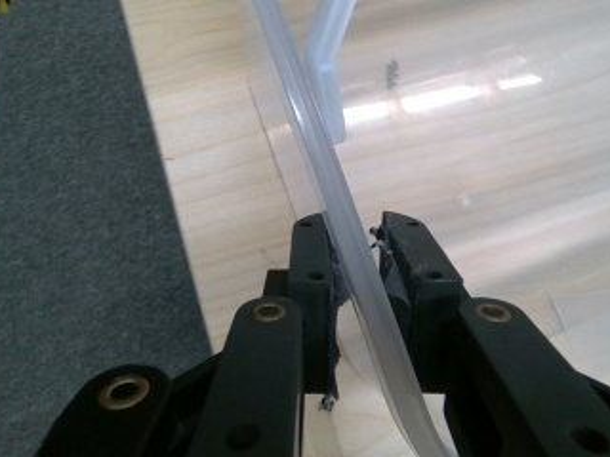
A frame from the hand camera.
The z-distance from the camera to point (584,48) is 20.7 cm.
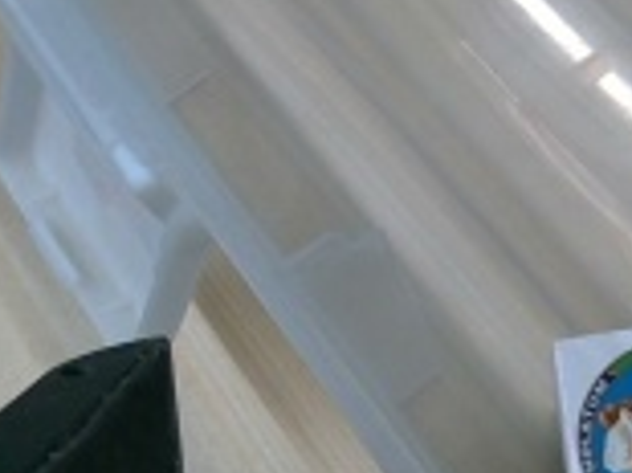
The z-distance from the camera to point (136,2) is 31.1 cm.
